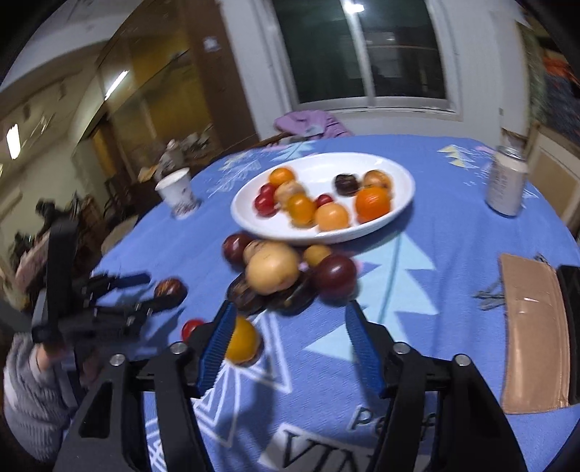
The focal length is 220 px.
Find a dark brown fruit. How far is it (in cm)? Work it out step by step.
Location: (335, 274)
Opposite edges: (334, 253), (334, 300)
Apparent span = 300 − 253 = 47 px
True span ≈ 3.8 cm
Depth = focal length × true span / apparent span = 220 × 3.8 / 47 = 17.8 cm
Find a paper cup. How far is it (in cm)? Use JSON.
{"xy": [174, 189], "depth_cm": 36.7}
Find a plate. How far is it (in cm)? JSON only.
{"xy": [317, 171], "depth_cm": 38.4}
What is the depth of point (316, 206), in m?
0.268
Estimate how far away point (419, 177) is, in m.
0.323
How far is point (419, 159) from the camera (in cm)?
37.5
